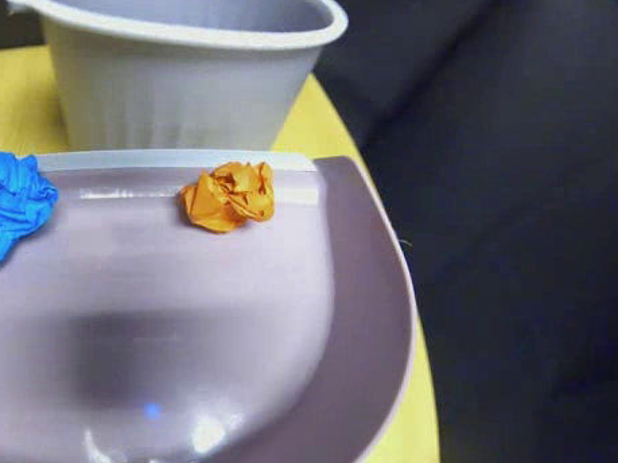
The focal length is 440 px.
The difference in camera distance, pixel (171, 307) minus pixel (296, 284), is -0.026 meters.
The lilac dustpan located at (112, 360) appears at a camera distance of 0.133 meters.
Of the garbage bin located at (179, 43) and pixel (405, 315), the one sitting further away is the garbage bin located at (179, 43).
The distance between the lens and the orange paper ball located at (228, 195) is 0.170 meters.
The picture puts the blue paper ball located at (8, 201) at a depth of 0.132 meters.
